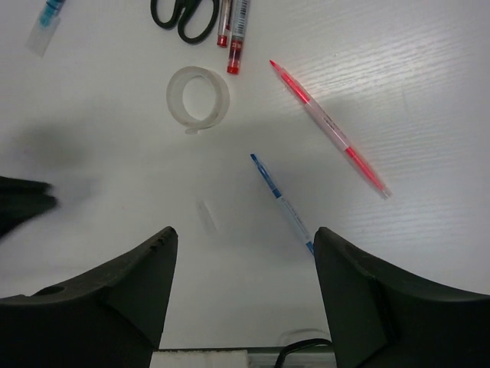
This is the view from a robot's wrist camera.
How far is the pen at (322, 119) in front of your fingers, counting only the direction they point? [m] 0.116 m.
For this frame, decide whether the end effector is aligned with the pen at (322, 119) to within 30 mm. No.
